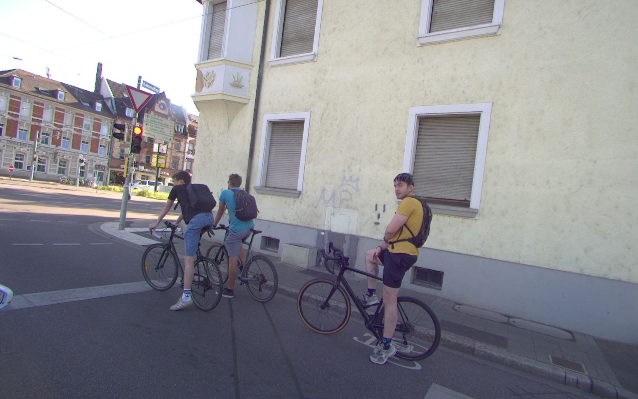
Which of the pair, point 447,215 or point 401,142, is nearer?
point 447,215

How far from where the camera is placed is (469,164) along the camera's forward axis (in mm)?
6333

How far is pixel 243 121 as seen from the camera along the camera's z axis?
30.6 ft

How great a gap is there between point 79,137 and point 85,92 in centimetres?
917

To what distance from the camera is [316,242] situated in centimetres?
774

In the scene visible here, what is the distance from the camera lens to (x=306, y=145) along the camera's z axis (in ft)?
26.6

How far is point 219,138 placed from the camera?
980cm

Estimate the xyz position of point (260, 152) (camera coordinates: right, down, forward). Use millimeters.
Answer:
(-1643, -1470, 8900)

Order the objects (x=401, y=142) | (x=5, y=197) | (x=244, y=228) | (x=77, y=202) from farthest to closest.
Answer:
(x=77, y=202)
(x=5, y=197)
(x=401, y=142)
(x=244, y=228)

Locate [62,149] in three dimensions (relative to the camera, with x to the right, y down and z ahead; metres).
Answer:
(-38.63, -8.56, 49.10)

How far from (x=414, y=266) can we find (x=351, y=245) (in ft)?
12.5

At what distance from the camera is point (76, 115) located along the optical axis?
4995cm

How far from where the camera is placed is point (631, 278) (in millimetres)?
4947

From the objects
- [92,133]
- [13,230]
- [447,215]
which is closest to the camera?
[447,215]

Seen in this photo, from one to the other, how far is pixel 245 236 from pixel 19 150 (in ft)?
187

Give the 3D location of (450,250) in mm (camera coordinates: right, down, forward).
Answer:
(2500, 770, 6289)

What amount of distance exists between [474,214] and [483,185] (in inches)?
21.9

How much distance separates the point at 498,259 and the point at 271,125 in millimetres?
6245

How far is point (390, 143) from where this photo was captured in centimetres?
700

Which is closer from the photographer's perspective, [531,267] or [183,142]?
[531,267]

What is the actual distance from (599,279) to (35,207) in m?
17.4

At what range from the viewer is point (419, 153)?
6.83 m

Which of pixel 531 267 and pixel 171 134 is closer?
pixel 531 267
